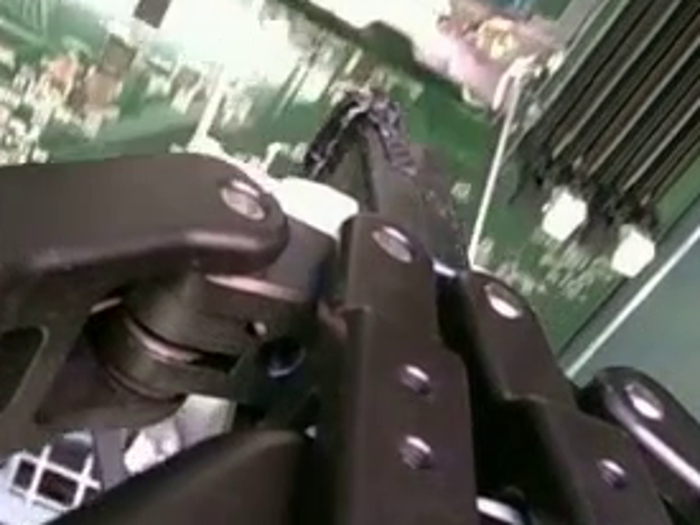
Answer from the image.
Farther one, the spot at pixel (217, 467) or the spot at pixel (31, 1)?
the spot at pixel (31, 1)
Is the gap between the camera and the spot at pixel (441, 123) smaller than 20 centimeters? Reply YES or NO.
NO
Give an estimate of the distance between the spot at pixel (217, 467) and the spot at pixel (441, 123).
16.9 centimeters
